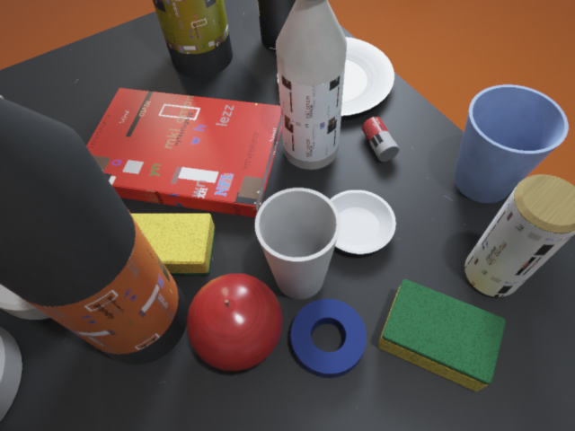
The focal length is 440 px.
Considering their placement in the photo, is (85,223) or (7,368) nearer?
(85,223)

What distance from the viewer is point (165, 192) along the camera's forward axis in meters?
0.48

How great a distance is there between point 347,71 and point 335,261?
0.29 meters

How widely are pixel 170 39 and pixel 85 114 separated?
151 mm

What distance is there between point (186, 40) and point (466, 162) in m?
0.38

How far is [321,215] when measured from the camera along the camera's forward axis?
38.7cm

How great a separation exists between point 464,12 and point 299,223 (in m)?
2.22

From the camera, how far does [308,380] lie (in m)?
0.39

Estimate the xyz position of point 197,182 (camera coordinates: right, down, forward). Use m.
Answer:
(-0.101, -0.037, 0.487)

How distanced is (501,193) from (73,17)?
248.9cm

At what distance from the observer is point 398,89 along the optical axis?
58.6 centimetres

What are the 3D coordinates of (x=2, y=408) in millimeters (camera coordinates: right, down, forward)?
(-248, 168, 381)

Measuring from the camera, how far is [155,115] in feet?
1.79

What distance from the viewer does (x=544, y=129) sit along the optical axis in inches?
17.30

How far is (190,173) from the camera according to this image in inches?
19.46

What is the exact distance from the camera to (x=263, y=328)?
1.167ft

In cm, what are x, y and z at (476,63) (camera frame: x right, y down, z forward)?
(85.4, -68.8, 197.6)

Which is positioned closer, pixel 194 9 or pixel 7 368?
pixel 7 368

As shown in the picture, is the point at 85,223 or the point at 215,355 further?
the point at 215,355

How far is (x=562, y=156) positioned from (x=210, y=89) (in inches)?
62.43

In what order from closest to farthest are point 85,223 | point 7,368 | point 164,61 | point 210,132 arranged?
point 85,223 → point 7,368 → point 210,132 → point 164,61

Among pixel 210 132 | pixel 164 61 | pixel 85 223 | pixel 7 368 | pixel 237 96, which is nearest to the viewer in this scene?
pixel 85 223

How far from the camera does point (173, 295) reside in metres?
0.39
